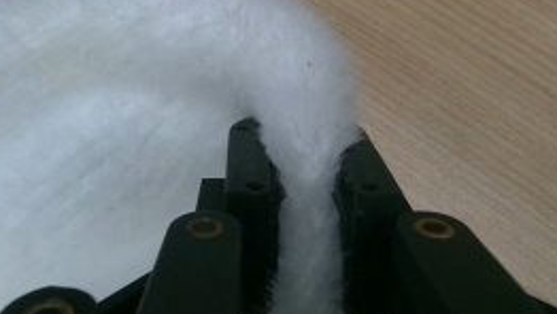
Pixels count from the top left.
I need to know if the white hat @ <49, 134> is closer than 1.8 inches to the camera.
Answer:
no
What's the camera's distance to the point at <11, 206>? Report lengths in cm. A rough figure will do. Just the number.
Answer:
10
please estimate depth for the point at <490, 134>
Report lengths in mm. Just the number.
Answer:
132
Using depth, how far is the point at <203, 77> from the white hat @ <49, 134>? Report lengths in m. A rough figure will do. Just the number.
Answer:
0.04
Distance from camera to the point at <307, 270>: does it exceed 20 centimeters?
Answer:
no
